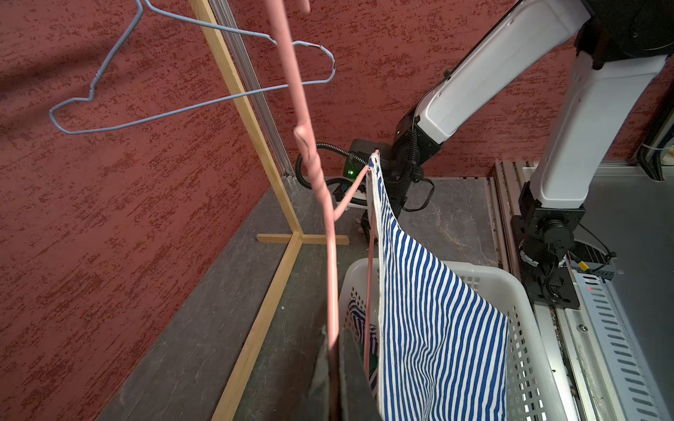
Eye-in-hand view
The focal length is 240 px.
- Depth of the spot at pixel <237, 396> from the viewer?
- 40.6 cm
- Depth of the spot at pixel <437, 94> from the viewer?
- 32.4 cm
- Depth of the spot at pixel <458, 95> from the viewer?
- 31.1 cm
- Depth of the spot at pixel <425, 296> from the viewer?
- 23.8 cm
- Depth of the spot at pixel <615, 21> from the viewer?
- 21.4 cm
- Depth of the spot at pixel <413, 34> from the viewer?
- 56.4 cm
